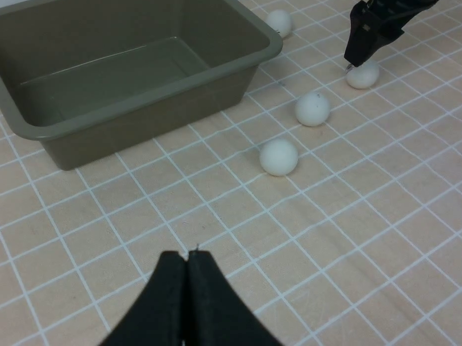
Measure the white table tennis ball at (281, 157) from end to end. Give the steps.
Real size: about 4.0 cm
Edge pixels: (259, 157), (297, 157)
Size in the image = 297 - 259 = 38 px
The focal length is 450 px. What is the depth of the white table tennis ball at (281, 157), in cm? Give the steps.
Distance from the camera = focal length * real size / size in the image = 450 * 4.0 / 38 = 47.4 cm
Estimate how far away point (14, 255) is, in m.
0.42
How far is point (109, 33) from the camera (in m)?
0.60
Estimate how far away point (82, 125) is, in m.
0.41
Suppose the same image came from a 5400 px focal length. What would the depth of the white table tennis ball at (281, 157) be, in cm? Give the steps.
Distance from the camera = focal length * real size / size in the image = 5400 * 4.0 / 38 = 568.4 cm
